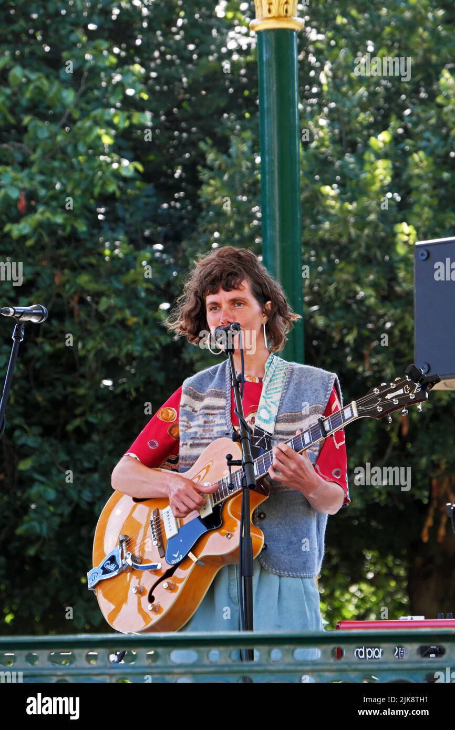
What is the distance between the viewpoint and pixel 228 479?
20.9ft

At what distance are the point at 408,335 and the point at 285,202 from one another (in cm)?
594

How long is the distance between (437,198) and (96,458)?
2681 millimetres

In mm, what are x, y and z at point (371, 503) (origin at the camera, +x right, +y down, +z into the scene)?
(973, 934, 15586)

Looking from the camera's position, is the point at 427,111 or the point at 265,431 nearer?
the point at 265,431

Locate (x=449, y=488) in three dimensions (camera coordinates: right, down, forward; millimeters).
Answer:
(1422, 793, 14797)

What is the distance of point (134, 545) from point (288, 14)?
2.28 metres

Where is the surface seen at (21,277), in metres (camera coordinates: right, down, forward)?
(-1.25, -0.53, 14.02)

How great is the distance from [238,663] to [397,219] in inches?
442

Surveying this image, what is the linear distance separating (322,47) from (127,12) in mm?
1406

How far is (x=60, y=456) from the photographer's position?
14203mm

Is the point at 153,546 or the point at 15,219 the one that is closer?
the point at 153,546

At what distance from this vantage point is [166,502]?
6984mm

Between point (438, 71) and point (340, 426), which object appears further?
point (438, 71)

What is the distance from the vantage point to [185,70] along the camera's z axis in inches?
635

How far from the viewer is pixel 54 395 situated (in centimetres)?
1477

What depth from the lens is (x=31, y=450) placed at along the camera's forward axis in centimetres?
1441

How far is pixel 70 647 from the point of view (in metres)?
3.04

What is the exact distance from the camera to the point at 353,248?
14.0m

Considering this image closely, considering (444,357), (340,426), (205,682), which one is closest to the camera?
(205,682)

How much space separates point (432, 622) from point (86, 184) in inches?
333

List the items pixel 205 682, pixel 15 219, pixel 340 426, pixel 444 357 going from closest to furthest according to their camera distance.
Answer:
pixel 205 682
pixel 444 357
pixel 340 426
pixel 15 219

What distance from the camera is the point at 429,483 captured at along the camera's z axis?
15.1 meters
